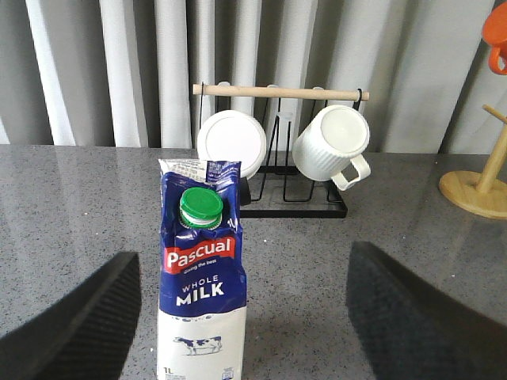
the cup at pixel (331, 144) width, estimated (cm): 10
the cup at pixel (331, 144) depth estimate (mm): 490
